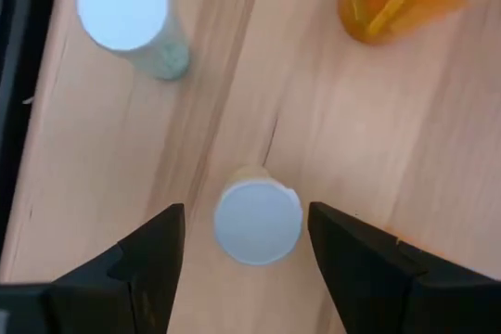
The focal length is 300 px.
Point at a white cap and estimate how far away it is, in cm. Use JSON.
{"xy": [257, 216], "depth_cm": 8.6}
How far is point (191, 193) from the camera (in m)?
0.151
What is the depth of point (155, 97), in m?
0.147
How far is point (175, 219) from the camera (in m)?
0.091
